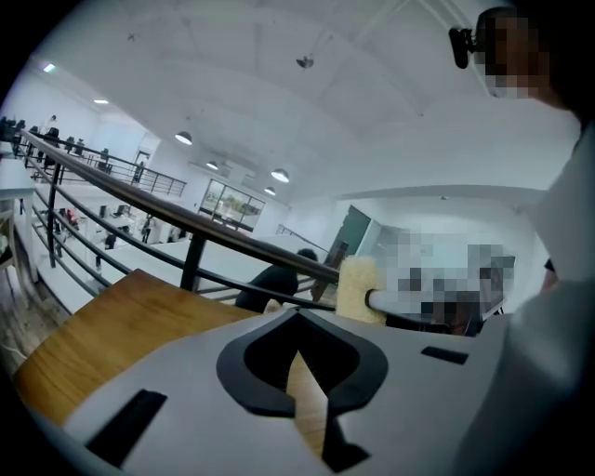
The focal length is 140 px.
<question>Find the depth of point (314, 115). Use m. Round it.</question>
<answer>about 2.58m</answer>
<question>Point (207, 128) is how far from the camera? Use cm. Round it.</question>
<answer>about 378cm</answer>
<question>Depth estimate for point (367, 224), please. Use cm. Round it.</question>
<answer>about 403cm</answer>
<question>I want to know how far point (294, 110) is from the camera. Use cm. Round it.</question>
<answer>about 259cm</answer>
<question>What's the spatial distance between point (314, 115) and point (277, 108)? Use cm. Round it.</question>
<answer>about 93cm</answer>
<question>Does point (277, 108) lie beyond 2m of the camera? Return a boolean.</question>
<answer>true</answer>
